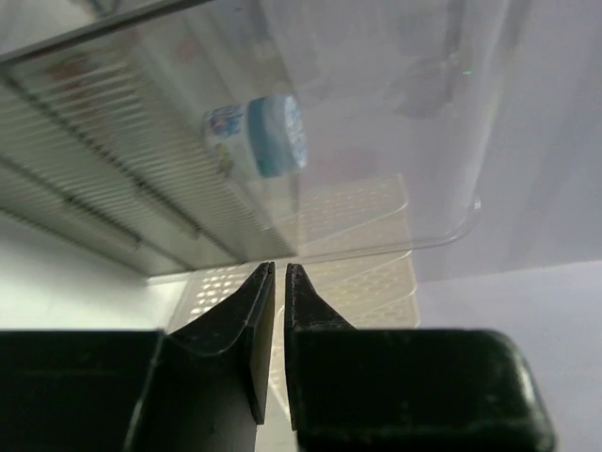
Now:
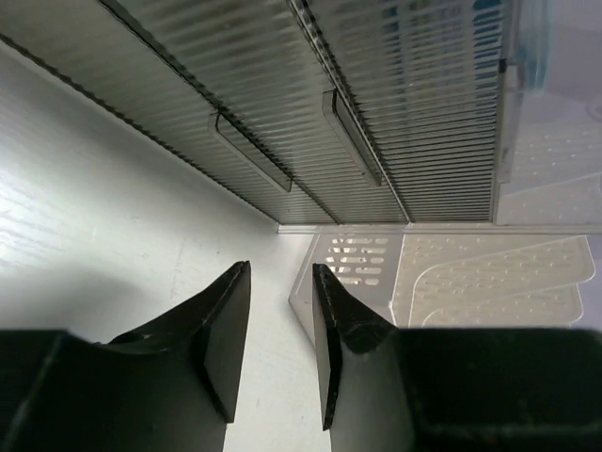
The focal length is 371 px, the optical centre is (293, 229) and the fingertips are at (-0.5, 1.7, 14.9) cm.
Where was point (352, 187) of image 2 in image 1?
[182, 242]
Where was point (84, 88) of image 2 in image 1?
out of view
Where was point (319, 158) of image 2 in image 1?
[149, 225]
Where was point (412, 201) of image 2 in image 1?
[232, 248]
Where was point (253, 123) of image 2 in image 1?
[94, 206]
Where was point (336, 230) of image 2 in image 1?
[201, 276]
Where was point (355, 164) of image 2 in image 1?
[173, 226]
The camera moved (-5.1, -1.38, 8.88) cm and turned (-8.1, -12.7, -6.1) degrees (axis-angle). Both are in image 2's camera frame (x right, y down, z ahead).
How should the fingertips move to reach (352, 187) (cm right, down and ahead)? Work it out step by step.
In image 1: (182, 242)
Lens distortion: small
Corrected for the turn = (182, 242) rotated by (8.1, 12.7, 6.1) degrees = (269, 183)
Disparity in x = 269 − 352 = -83 px
Pixels from centre = 269 − 293 = -24 px
Depth = (focal length × move right − pixels from centre × move ahead) ÷ disparity = (371 × (-5.1) − (-24) × 8.88) ÷ (-83) = (-1892.1 − (-213.12)) ÷ (-83) = -1678.98 ÷ (-83) = 20.2 cm
Right of the camera = (x − centre x) × depth ÷ focal length = (352 − 293) × 20.2 ÷ 371 = 3.2 cm
Down from the camera = (y − centre y) × depth ÷ focal length = (187 − 229) × 20.2 ÷ 371 = -2.3 cm
Offset = (right, down, depth) − fingertips = (3.2, -2.3, 20.2) − (-0.5, 1.7, 14.9) = (3.7, -4.0, 5.3) cm
Is that point where the fingertips would close? no
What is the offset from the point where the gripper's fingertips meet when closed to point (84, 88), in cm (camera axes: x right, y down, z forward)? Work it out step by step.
In image 1: out of view, so can't triangulate
Depth by eye ≈ 14.9 cm
Right of the camera ≈ -8.5 cm
Down from the camera ≈ -5.8 cm
Offset = (right, down, depth) − fingertips = (-8.5, -5.8, 14.9) − (-0.5, 1.7, 14.9) = (-8.0, -7.5, 0.0) cm
Is that point where the fingertips would close? no
